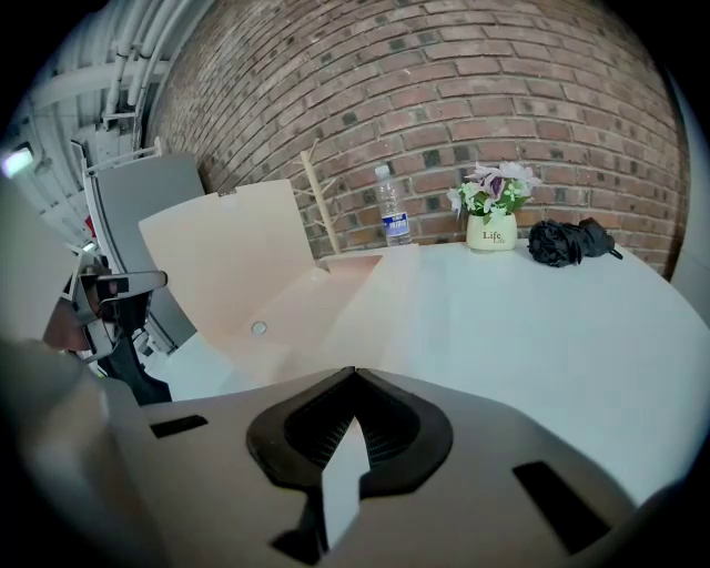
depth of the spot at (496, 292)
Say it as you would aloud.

twenty-two centimetres

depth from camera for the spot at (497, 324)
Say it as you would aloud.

seventeen centimetres

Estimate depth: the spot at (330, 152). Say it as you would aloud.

forty-two centimetres

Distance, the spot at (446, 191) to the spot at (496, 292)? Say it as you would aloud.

thirty centimetres

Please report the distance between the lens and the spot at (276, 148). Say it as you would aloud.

forty-six centimetres

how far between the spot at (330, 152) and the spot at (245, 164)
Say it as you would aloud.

forty-one centimetres

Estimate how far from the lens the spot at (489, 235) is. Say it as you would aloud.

thirty centimetres

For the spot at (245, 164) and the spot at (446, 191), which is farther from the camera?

the spot at (245, 164)

